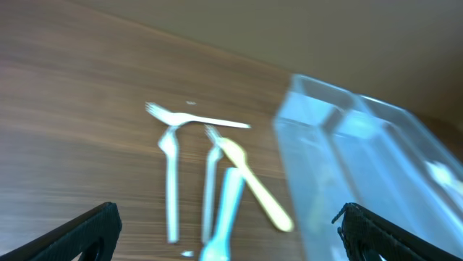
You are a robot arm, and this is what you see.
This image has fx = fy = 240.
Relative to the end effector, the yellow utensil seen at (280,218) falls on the right.
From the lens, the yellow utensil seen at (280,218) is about 29.4 centimetres away.
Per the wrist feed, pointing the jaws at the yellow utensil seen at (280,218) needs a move down.
